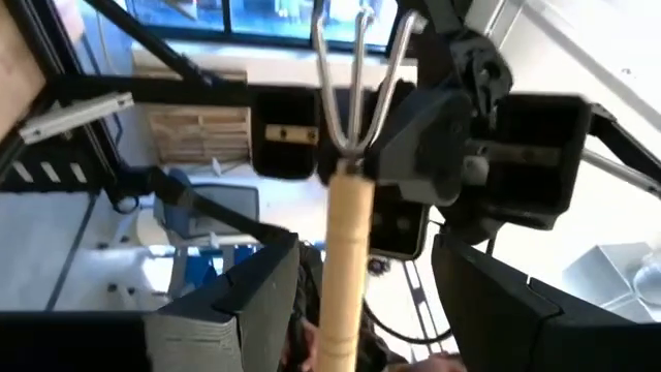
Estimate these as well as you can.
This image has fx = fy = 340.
1. How far from the camera would you say the point at (200, 173) is?
around 352.6 cm
2. Check whether the camera can see a hand rake. Yes or no?
yes
3. Tell me which of the point at (135, 67) and the point at (594, 44) is more distant from the lens.
the point at (135, 67)
